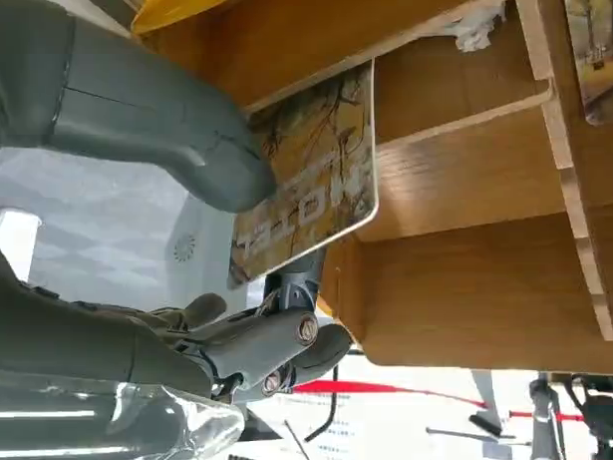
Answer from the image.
Query: Work out how far the surface at (x=501, y=394) is from the camera's viewpoint.
Result: Close to 326.3 centimeters.
Query: When you look at this picture and think about how far things are from the camera, which would you say is nearer, the surface at (x=442, y=249) or the surface at (x=217, y=247)?
Result: Pretty sure it's the surface at (x=442, y=249).
Query: In terms of depth, which comes first from the camera: the surface at (x=612, y=189) or the surface at (x=442, y=450)?
Result: The surface at (x=612, y=189) is the nearer one.
Query: Which sits in front relative to the camera, the surface at (x=513, y=284) or the surface at (x=515, y=76)?
Result: The nearer one is the surface at (x=515, y=76).
Query: What distance separates the surface at (x=612, y=189) from the surface at (x=501, y=394)?
Result: It comes to 356.2 centimeters.
